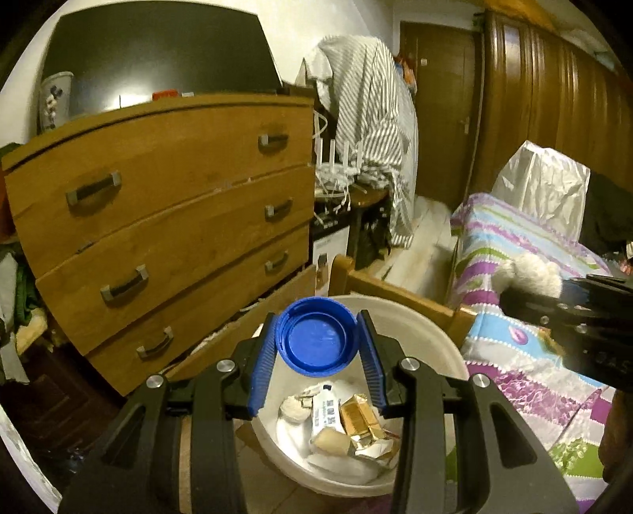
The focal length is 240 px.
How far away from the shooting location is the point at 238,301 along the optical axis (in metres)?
0.666

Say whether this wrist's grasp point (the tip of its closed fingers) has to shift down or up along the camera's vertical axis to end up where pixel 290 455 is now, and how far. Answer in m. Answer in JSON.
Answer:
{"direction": "down", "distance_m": 0.229}

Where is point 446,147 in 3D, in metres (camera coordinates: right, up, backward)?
(1.340, 1.211, -2.102)

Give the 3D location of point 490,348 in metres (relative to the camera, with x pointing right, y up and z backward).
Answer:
(0.254, -0.128, -0.278)

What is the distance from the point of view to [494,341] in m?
0.289

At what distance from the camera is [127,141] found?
0.268 metres

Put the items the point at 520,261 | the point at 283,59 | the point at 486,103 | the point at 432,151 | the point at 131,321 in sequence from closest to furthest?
1. the point at 520,261
2. the point at 131,321
3. the point at 283,59
4. the point at 486,103
5. the point at 432,151

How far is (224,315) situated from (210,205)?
315 mm

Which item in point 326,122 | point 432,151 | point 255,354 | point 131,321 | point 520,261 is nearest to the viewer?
point 255,354

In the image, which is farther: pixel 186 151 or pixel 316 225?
pixel 316 225

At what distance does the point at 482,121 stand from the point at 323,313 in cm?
243.4

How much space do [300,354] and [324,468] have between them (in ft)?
0.897

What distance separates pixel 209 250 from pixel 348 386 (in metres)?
0.403

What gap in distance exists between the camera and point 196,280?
1.627 ft

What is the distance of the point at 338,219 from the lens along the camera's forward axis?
98.3cm

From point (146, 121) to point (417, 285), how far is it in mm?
1301

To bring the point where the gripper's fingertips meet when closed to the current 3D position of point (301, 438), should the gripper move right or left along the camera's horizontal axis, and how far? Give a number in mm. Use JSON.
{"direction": "left", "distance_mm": 27}

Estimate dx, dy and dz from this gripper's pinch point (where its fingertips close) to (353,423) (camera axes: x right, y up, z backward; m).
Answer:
(0.051, -0.204, -0.170)

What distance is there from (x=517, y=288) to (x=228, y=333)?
0.680m

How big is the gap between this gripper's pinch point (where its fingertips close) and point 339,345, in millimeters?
22

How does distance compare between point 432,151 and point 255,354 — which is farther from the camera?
point 432,151

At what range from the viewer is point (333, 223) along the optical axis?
96.6 centimetres

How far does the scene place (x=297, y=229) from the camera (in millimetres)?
797

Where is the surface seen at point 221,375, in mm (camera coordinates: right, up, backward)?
(-32, -37, -69)

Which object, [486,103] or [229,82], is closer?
[229,82]

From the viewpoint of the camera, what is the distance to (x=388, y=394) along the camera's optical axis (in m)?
0.065

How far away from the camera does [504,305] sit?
117 millimetres
